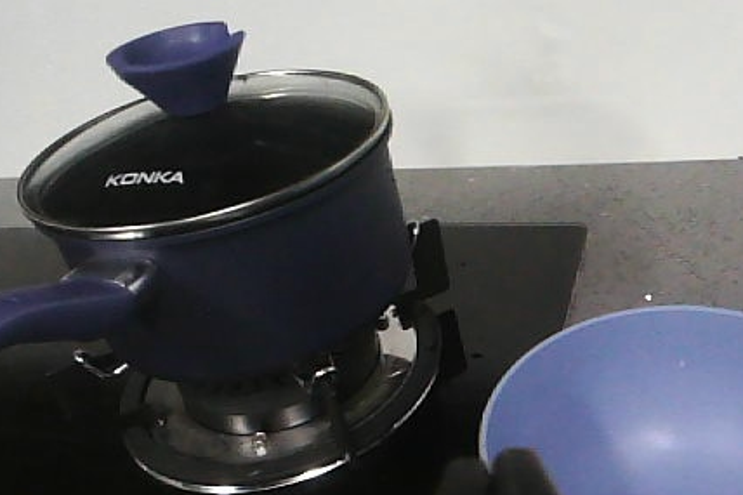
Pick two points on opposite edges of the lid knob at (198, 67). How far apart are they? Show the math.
True size ≈ 4.9 cm
Edge pixels: (129, 83), (237, 59)
Size in pixels = √((237 - 129)² + (83 - 59)²) = 111 px
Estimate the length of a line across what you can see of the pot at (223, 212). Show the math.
True size ≈ 16.8 cm
Edge pixels: (160, 33), (173, 379)
Size in pixels = √((173 - 160)² + (379 - 33)²) = 346 px
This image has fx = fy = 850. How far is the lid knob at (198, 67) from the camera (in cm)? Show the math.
Distance = focal length · true size / size in pixels = 850 · 4.9 / 111 = 37.5 cm
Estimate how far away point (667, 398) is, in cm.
38.1
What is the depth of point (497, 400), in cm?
34.3
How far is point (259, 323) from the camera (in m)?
0.37
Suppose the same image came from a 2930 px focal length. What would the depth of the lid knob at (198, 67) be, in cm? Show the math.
Distance = focal length · true size / size in pixels = 2930 · 4.9 / 111 = 129.3 cm
